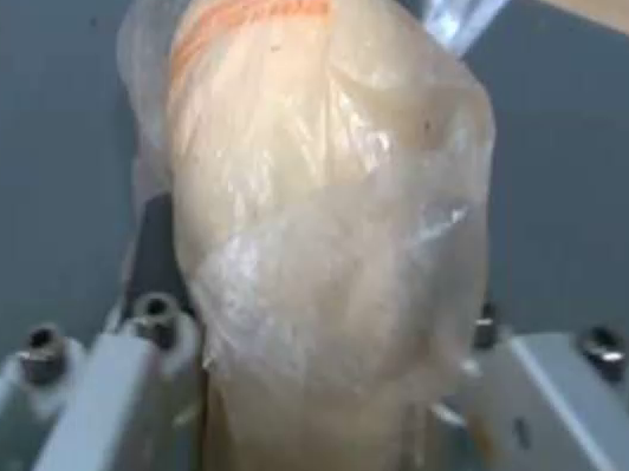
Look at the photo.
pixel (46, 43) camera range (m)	0.17
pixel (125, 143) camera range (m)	0.15
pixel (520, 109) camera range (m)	0.17
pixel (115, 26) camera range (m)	0.17
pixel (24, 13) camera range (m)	0.17
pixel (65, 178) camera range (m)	0.14
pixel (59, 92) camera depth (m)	0.16
